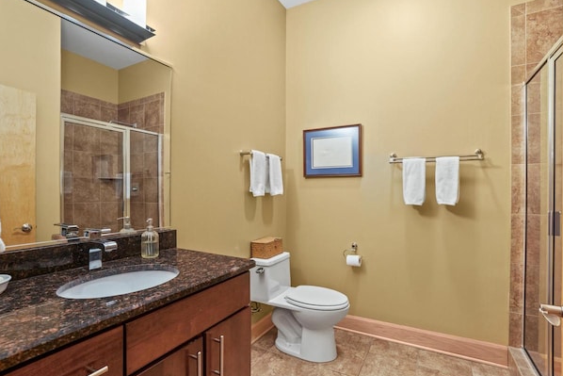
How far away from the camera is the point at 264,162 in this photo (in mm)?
2166

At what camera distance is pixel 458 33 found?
2048 millimetres

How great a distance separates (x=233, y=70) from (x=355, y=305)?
2126mm

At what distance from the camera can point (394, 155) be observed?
2209mm

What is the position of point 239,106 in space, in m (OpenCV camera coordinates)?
(-0.31, -0.60, 2.09)

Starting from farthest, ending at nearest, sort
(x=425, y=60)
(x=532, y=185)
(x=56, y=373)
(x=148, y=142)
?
(x=425, y=60), (x=532, y=185), (x=148, y=142), (x=56, y=373)

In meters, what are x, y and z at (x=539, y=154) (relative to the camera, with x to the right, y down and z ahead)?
(1.64, -0.21, 1.74)

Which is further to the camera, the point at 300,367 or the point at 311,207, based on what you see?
the point at 311,207

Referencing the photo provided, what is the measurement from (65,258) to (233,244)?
104cm

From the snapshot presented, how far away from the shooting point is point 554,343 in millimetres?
1400

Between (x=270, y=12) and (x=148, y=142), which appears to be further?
(x=270, y=12)

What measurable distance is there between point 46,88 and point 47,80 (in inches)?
1.2

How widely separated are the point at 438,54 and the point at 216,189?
6.35ft

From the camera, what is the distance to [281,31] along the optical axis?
2636 millimetres

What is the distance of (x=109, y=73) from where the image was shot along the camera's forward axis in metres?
1.32

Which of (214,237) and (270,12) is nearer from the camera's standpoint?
(214,237)

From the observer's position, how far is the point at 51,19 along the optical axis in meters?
1.12

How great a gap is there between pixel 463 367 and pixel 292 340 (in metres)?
1.18

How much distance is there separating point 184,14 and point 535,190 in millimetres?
2419

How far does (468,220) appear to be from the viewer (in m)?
1.99

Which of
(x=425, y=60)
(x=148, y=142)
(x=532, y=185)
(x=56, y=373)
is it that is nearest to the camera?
(x=56, y=373)

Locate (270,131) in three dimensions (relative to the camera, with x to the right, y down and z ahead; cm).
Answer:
(-9, -50, 246)

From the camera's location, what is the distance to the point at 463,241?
6.58ft
